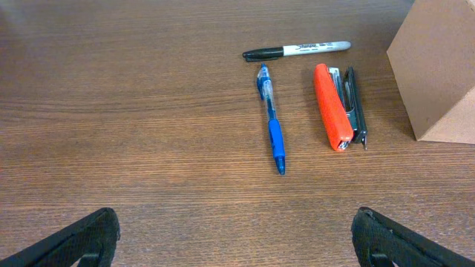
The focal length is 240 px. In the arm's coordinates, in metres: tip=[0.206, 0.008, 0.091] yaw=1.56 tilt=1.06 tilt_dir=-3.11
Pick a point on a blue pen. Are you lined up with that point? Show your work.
Blue pen: at (264, 84)
Going straight down, the gripper lands at: (245, 257)
Gap right in the picture ≈ 0.023 m
Gap up in the picture ≈ 0.174 m
Picture right, in the arm's axes = (cos(yaw), sin(yaw)) = (cos(1.56), sin(1.56)) = (0.011, 1.000)
Picture up, in the arm's axes = (-sin(yaw), cos(yaw)) = (-1.000, 0.011)
Move = gap right × picture right + gap up × picture up = 0.023 × (0.011, 1.000) + 0.174 × (-1.000, 0.011) = (-0.174, 0.025) m
Goal = tip + move = (0.206, 0.008) + (-0.174, 0.025) = (0.032, 0.033) m
Distance to move = √((-0.174)² + 0.025²) = 0.176 m
Lined up (within 0.02 m)? 0.176 ≥ 0.02, so no
